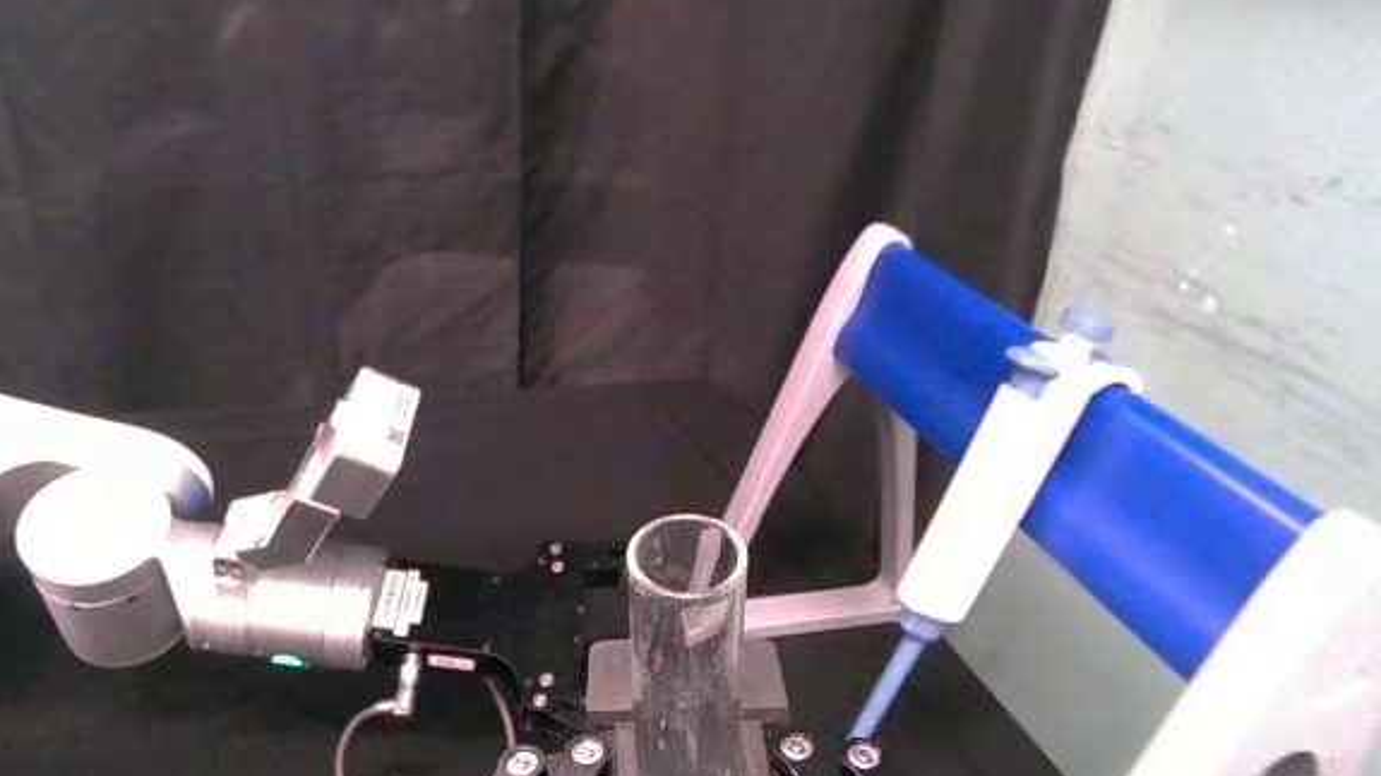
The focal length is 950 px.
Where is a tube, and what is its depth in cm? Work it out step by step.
Location: (685, 556)
Opposite edges: (635, 688), (738, 688)
Span in pixels = 738 − 635 = 103 px
True span ≈ 1.5 cm
Distance = focal length × true span / span in pixels = 950 × 1.5 / 103 = 13.8 cm
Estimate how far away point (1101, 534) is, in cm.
34.9
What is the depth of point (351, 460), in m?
0.327
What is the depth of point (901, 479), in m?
0.587
